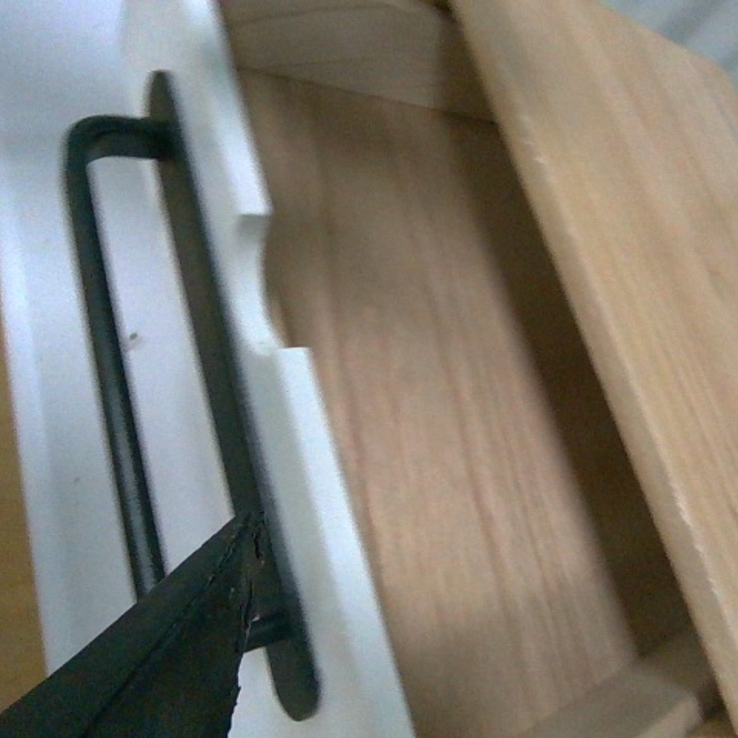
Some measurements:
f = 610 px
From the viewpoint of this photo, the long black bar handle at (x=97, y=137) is 0.183m away.
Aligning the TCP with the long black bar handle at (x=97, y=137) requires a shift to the left.
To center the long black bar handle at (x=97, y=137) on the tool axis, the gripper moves 0.111m to the left and 0.040m up.
